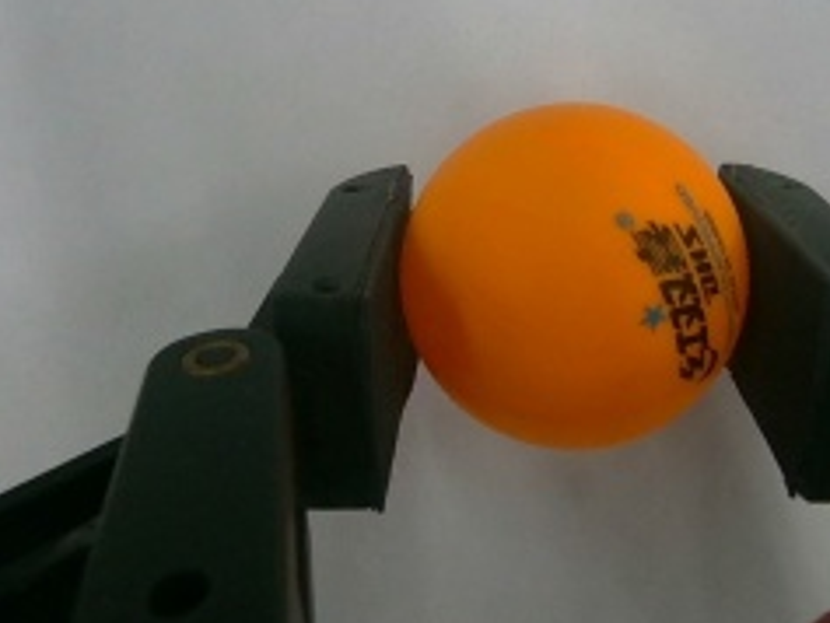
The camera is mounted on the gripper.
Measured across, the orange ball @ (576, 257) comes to 3.9 centimeters.
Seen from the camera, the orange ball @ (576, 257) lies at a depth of 8.2 centimeters.
